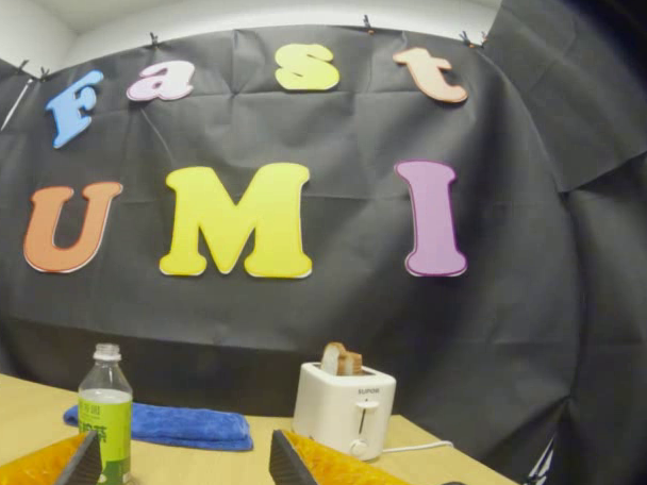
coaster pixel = not visible
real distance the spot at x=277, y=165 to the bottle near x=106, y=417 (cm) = 69
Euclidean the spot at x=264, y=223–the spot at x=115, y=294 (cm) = 39
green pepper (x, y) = not in the image
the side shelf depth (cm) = side shelf not found
